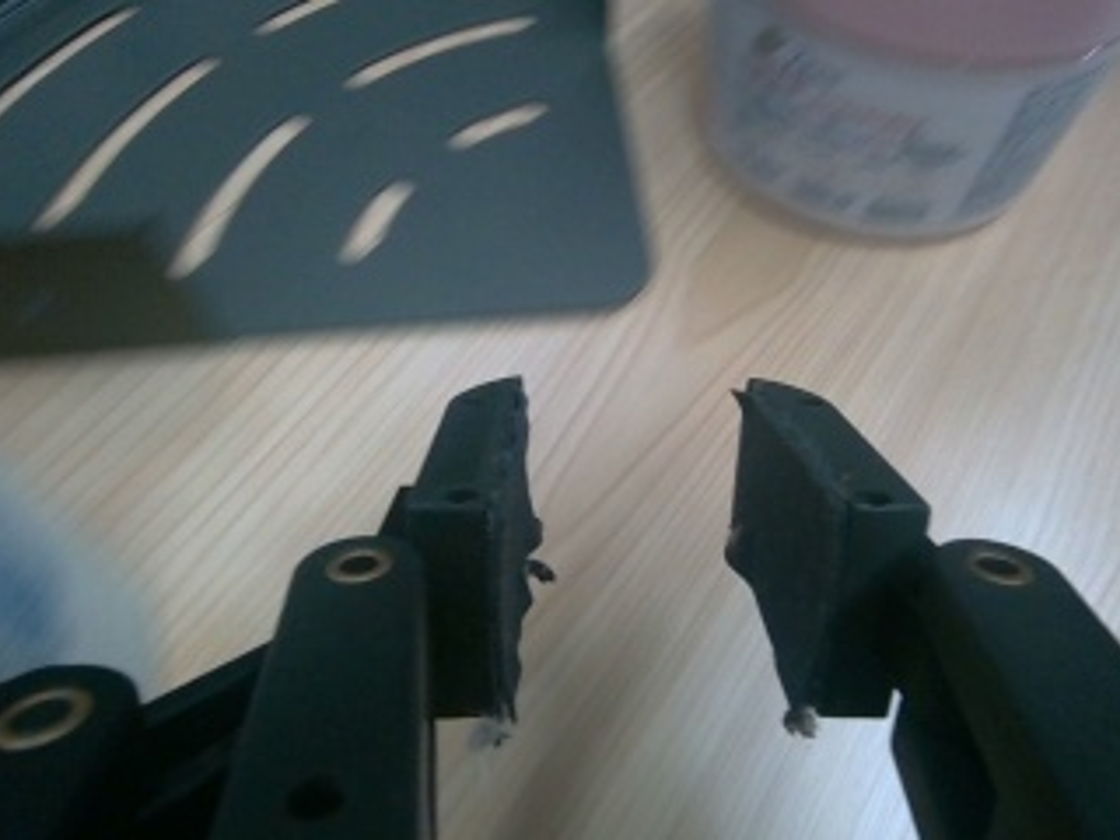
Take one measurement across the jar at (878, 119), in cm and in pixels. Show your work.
Actual span ≈ 7.9 cm
Endpoints: (712, 119), (1069, 119)
Span in pixels = 1069 − 712 = 357 px
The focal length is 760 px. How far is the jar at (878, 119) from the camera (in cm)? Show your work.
Depth = focal length × actual span / span in pixels = 760 × 7.9 / 357 = 16.8 cm
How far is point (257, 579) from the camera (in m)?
0.15
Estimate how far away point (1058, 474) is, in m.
0.16
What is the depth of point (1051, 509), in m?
0.15
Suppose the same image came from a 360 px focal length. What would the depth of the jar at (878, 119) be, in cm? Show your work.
Depth = focal length × actual span / span in pixels = 360 × 7.9 / 357 = 8.0 cm
